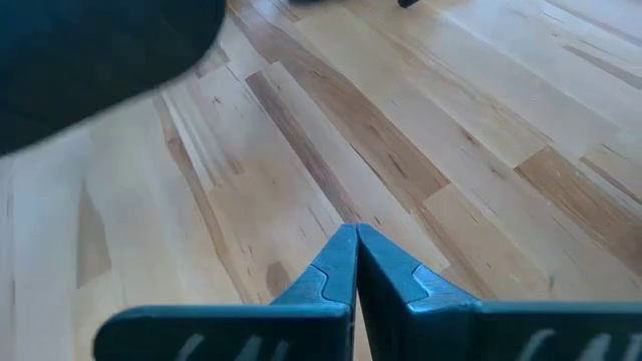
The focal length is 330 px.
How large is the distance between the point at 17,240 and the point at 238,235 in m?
0.221

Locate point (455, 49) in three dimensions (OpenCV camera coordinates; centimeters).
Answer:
(13.6, -13.7, 33.5)

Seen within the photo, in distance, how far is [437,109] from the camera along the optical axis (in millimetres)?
298

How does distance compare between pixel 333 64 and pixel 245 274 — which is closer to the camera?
pixel 245 274

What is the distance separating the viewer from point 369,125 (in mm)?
302

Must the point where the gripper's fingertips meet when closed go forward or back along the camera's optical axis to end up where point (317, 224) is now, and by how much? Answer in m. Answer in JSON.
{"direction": "forward", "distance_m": 0.150}

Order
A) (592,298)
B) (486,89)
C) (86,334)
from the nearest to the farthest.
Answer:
(592,298) → (86,334) → (486,89)

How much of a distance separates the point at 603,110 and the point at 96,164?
1.563 feet

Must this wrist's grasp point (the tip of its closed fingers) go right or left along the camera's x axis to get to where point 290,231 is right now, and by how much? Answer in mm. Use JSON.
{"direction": "left", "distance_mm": 38}

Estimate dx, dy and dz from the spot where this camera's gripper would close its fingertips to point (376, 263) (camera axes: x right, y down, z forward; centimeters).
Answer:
(0.1, 0.1, -3.3)

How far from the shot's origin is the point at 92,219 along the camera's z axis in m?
0.300

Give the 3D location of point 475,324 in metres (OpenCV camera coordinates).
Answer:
(0.017, 0.016, 0.036)

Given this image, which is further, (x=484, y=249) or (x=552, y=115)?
(x=552, y=115)

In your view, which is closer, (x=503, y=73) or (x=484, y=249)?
(x=484, y=249)

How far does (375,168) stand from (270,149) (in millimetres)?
101

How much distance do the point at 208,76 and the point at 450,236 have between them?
1.035 ft

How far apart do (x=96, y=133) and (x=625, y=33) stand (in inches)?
21.67

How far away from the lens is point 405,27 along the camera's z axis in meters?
0.368

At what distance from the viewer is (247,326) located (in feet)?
0.115

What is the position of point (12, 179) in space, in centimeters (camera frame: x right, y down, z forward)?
(-33.6, -0.2, 34.6)

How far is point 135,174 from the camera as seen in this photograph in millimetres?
319

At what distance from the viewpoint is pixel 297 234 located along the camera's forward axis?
258 mm

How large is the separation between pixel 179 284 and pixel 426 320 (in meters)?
0.249

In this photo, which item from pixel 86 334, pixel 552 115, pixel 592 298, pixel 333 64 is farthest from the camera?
pixel 333 64

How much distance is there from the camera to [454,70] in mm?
320

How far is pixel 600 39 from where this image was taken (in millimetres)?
308

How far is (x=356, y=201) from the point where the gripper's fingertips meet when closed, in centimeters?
15.6
